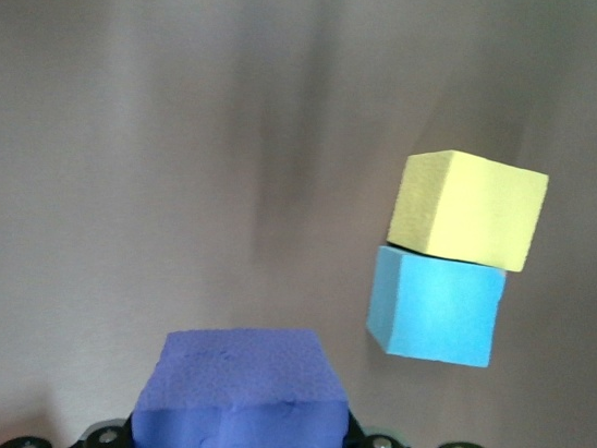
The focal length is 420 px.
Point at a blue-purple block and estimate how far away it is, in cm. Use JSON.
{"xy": [241, 418], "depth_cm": 10.8}
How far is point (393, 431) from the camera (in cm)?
31.9
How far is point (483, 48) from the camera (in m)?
0.277
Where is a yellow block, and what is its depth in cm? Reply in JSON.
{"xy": [466, 207], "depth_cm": 23.6}
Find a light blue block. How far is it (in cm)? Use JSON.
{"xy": [435, 305], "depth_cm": 24.2}
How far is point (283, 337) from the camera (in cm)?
14.8
